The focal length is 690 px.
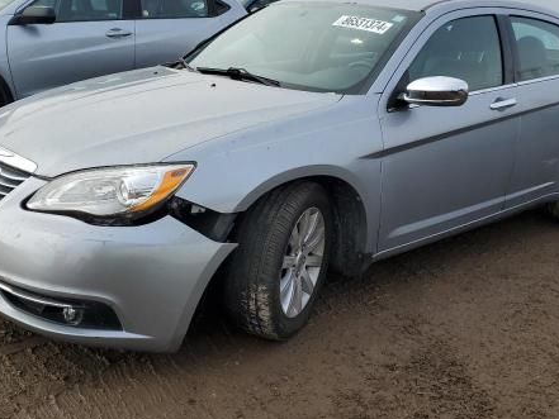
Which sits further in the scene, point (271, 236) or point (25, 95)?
point (25, 95)

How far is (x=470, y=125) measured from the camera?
3.77 m

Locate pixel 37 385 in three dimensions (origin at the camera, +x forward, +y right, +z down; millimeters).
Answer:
(2736, -959, 698)

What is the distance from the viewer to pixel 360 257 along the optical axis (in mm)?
3405

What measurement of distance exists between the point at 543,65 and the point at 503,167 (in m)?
0.88

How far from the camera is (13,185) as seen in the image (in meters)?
2.73

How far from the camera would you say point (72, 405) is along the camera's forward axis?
2641 mm

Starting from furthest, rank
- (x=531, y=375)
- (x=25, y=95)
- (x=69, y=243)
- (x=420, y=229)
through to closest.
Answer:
(x=25, y=95)
(x=420, y=229)
(x=531, y=375)
(x=69, y=243)

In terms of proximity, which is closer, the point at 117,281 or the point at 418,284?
the point at 117,281

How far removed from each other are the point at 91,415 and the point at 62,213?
0.77 meters

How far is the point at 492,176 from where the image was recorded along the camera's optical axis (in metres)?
4.01

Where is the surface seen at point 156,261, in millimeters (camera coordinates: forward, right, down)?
(2562, -457, 193)

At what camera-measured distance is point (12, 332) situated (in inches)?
121

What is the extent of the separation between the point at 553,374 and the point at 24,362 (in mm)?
2296

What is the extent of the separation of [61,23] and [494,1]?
3738 mm

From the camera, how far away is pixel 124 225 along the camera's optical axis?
2.57 m

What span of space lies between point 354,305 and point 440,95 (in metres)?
1.17

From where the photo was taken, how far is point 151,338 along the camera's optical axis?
2.66 meters

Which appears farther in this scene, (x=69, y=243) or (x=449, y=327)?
(x=449, y=327)

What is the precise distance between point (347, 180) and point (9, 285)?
1515 millimetres

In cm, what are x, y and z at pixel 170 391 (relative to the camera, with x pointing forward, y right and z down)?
(278, -44, 73)

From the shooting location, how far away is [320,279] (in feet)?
10.9

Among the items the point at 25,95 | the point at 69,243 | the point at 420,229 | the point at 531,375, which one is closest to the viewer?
the point at 69,243
